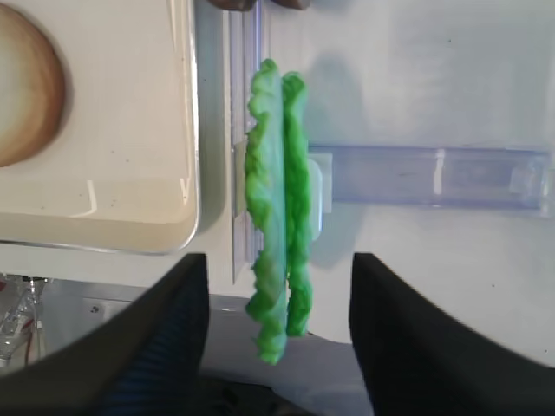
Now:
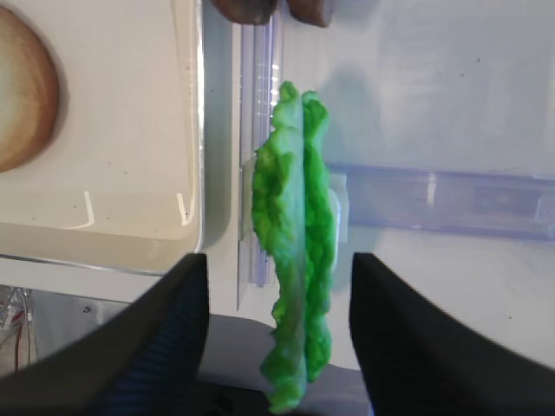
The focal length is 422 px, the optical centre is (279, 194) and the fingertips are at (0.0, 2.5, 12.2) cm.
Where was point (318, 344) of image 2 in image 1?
[299, 292]
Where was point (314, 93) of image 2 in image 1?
[297, 73]
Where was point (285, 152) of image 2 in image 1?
[262, 111]
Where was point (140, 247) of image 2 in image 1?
[142, 231]
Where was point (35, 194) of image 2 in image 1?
[43, 185]
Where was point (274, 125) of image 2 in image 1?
[252, 92]
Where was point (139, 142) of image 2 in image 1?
[139, 131]
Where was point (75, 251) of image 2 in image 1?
[80, 235]
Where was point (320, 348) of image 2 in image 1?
[301, 297]
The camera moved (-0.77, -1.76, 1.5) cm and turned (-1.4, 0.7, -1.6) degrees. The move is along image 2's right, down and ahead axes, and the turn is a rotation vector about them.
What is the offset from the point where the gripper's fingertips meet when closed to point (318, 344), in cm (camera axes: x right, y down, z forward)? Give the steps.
In image 1: (299, 292)
Lens distortion: small
With the camera's turn undone = (299, 292) rotated by (1.4, -0.7, 1.6) degrees = (291, 282)
Shift in y = 282 - 344 = -62 px
Pixels from centre = 282 - 194 = 88 px
Depth = (focal length × move down - pixels from centre × move ahead) / shift = (422 × (-1.76) - 88 × 1.5) / (-62) = (-742.72 - 132) / (-62) = -874.72 / (-62) = 14.1 cm
Right of the camera = (x - centre x) × depth / focal length = (318 - 279) × 14.1 / 422 = 1.3 cm
Down from the camera = (y - centre y) × depth / focal length = (344 - 194) × 14.1 / 422 = 5.0 cm
Offset = (right, down, depth) - fingertips = (1.3, 5.0, 14.1) - (0.0, 2.5, 12.2) = (1.3, 2.5, 1.9) cm
Between the fingers? no
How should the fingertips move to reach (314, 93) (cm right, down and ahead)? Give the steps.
In image 1: (297, 73)
Lens distortion: small
With the camera's turn undone = (297, 73) rotated by (1.4, -0.7, 1.6) degrees = (295, 62)
Shift in y = 62 - 93 = -31 px
Pixels from centre = 62 - 194 = -132 px
Depth = (focal length × move down - pixels from centre × move ahead) / shift = (422 × (-1.76) - (-132) × 1.5) / (-31) = (-742.72 - (-198)) / (-31) = -544.72 / (-31) = 17.6 cm
Right of the camera = (x - centre x) × depth / focal length = (314 - 279) × 17.6 / 422 = 1.5 cm
Down from the camera = (y - centre y) × depth / focal length = (93 - 194) × 17.6 / 422 = -4.2 cm
Offset = (right, down, depth) - fingertips = (1.5, -4.2, 17.6) - (0.0, 2.5, 12.2) = (1.5, -6.7, 5.4) cm
Between the fingers? no
